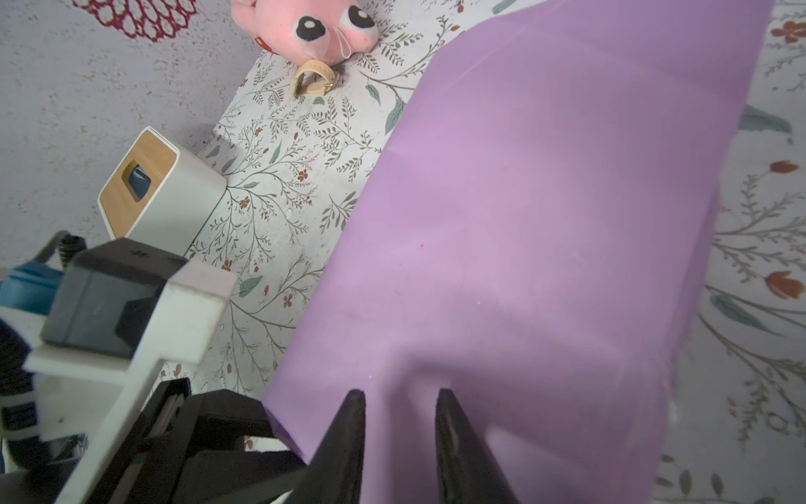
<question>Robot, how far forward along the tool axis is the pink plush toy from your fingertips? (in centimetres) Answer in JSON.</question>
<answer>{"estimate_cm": 27.8}</answer>
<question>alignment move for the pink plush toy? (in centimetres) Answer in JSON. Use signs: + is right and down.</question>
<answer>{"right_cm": -7.3, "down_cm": -14.0}</answer>
